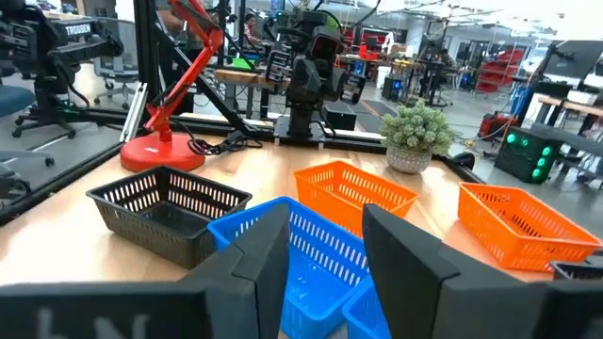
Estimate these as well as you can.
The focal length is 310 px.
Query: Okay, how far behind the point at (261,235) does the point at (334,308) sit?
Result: roughly 16.4 centimetres
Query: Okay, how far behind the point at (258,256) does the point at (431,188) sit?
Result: roughly 56.6 centimetres
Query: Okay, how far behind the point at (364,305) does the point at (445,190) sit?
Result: roughly 36.9 centimetres
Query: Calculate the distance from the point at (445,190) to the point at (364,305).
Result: roughly 44.9 centimetres
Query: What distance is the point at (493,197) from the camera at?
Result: roughly 50.5 centimetres
